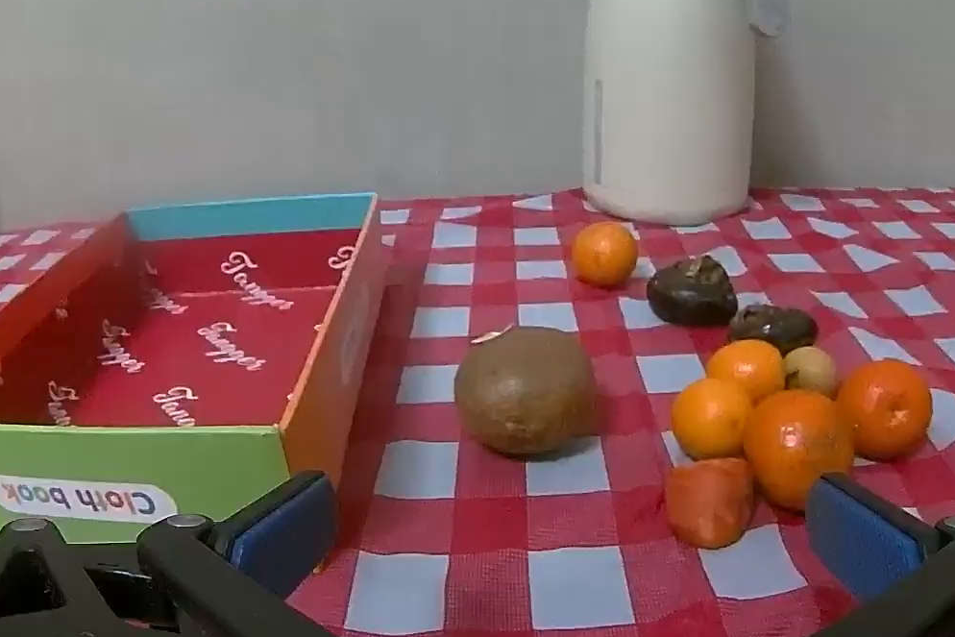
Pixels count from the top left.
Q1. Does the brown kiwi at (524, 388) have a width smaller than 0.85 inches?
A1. no

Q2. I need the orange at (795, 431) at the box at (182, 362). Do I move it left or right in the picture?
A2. left

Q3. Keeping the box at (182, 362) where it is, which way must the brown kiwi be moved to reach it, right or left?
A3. left

